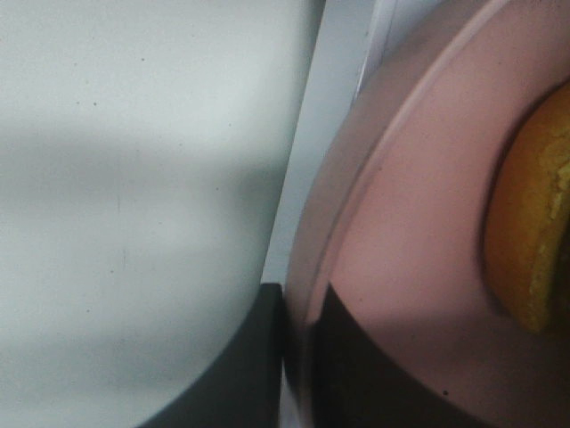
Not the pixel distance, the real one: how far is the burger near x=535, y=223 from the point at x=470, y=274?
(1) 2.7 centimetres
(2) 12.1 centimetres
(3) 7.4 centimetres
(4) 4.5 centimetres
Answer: 1
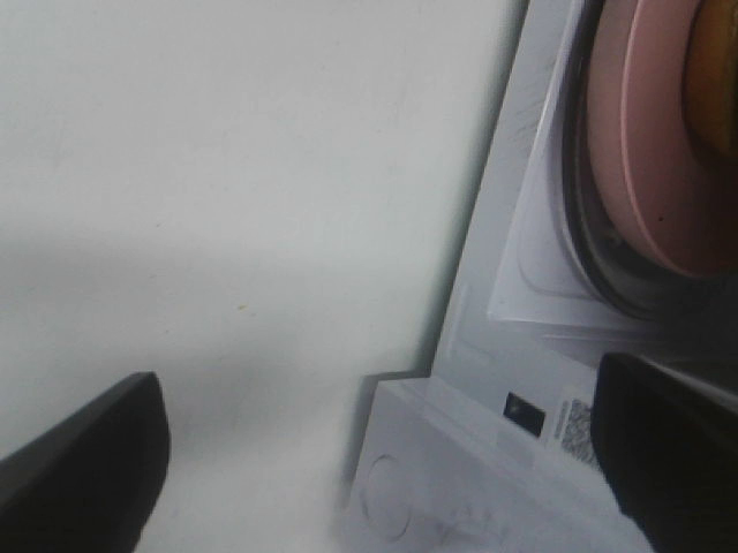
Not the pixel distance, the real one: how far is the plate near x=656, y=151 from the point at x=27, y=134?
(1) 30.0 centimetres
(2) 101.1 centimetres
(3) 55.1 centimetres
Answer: 1
